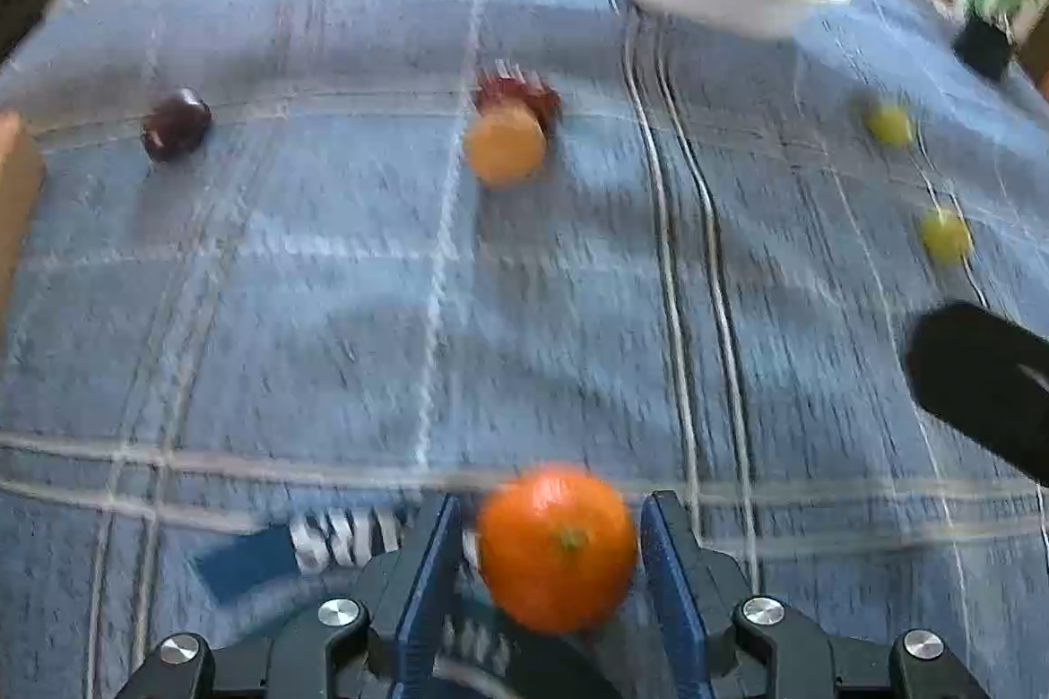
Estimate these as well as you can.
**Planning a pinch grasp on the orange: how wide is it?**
3 cm

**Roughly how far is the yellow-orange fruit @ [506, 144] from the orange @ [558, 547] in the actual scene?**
12 cm

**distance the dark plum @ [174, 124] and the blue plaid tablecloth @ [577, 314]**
16 cm

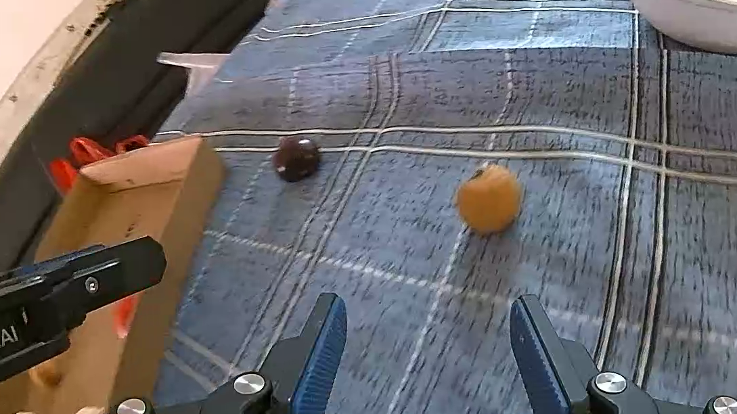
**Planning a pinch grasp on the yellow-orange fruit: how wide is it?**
3 cm

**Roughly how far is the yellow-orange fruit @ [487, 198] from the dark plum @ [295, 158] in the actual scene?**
12 cm

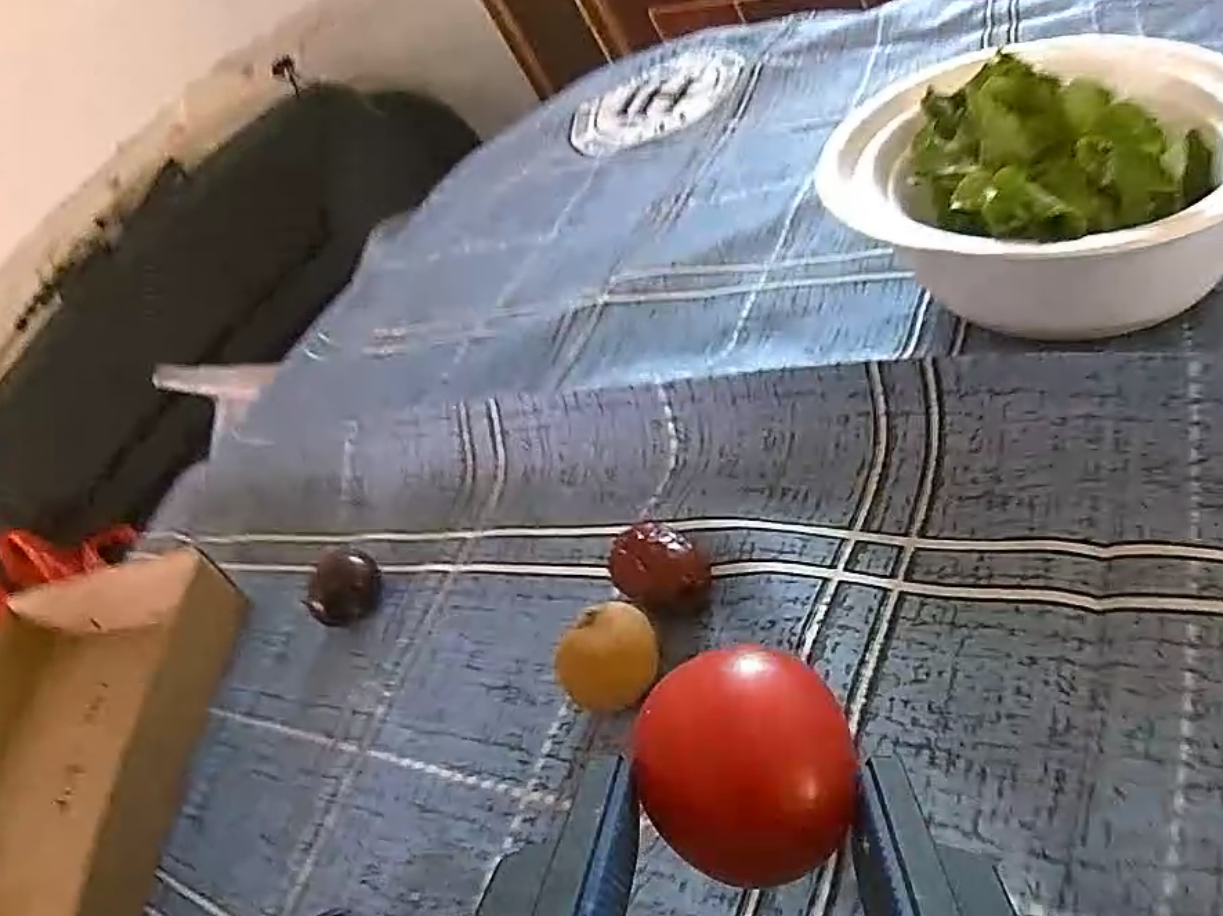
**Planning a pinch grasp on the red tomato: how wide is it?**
3 cm

